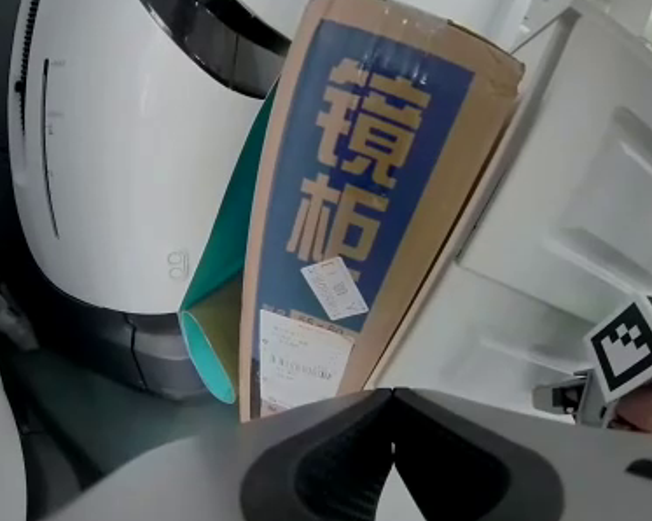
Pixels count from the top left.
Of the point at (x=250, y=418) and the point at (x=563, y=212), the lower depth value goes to the point at (x=563, y=212).
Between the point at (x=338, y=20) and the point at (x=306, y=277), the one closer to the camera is the point at (x=338, y=20).
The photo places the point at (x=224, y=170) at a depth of 35 cm.
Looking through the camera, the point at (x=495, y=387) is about 26 cm away.
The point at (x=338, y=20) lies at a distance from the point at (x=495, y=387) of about 39 cm.
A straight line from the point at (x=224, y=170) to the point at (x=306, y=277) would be 21 cm long.
